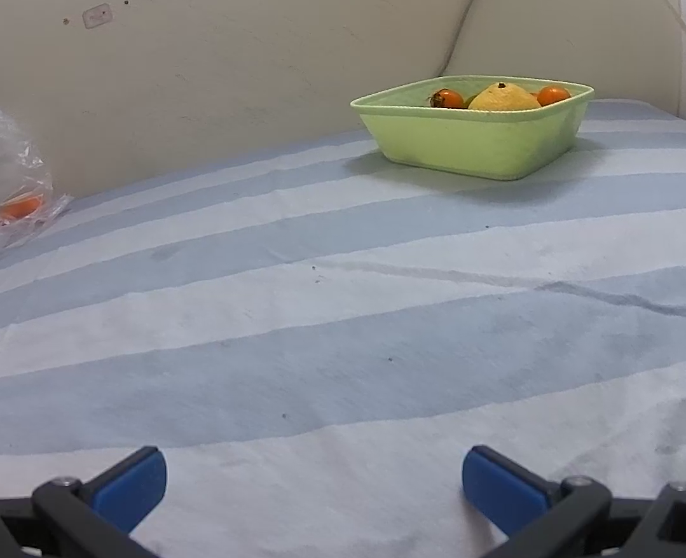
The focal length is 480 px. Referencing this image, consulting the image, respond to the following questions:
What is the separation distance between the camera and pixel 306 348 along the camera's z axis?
0.204 m

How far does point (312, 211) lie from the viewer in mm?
317

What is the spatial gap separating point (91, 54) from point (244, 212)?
1.017ft

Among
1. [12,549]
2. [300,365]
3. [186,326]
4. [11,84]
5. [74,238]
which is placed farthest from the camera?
[11,84]

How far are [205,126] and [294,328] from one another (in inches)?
14.73

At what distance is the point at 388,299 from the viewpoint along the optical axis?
22.3 centimetres

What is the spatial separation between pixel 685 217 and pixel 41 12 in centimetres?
63.0

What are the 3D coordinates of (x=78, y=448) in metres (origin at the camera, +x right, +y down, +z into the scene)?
(-0.115, 0.071, 0.173)

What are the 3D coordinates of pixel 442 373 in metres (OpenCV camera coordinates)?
(0.039, 0.036, 0.180)

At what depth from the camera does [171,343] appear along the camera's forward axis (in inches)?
8.76

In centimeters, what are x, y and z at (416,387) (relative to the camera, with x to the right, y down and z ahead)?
(2.8, 4.1, 17.6)

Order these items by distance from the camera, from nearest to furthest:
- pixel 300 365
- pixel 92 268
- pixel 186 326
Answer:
pixel 300 365, pixel 186 326, pixel 92 268

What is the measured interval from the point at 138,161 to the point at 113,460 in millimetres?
434

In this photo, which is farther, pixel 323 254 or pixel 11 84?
pixel 11 84

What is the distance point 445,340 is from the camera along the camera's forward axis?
0.639 ft

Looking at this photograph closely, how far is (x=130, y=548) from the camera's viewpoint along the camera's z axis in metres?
0.063

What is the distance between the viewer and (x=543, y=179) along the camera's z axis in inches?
12.21

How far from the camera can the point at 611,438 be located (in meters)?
0.142

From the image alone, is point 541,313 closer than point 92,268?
Yes

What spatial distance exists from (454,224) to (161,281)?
0.178m

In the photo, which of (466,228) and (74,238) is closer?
(466,228)

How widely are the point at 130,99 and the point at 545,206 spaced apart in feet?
1.452

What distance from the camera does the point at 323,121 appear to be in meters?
0.522
